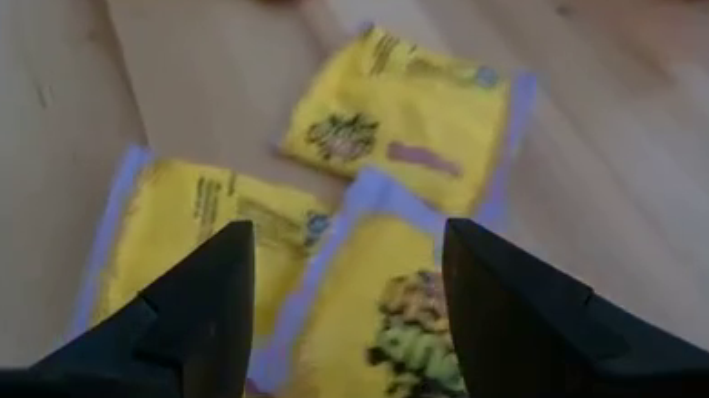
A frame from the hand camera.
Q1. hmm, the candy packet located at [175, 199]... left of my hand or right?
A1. I'd say left.

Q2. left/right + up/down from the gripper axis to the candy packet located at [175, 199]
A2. It's 0.041 meters to the left and 0.022 meters down.

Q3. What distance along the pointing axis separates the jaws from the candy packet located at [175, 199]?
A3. Looks like 0.061 meters.

